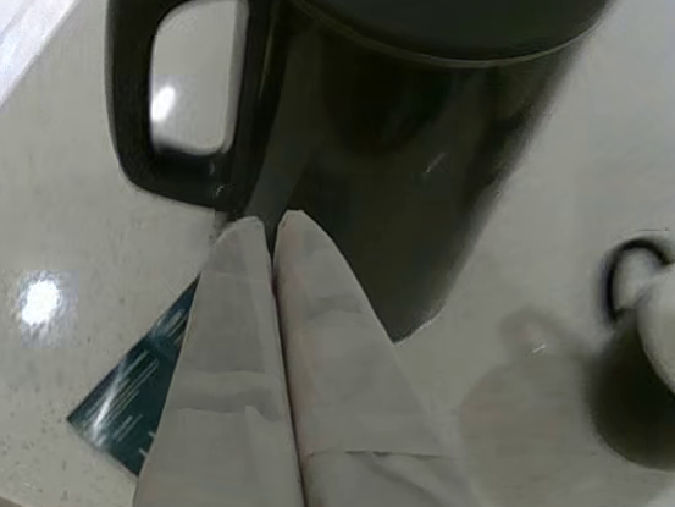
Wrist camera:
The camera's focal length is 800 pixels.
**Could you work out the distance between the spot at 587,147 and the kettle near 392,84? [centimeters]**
30.7 cm

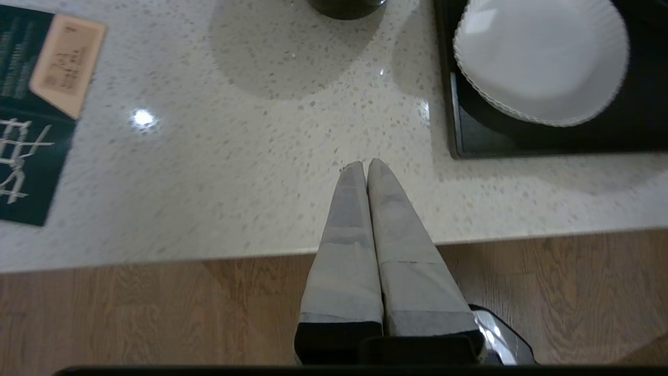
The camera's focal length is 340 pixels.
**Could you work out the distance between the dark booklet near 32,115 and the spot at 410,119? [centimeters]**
24.8 cm

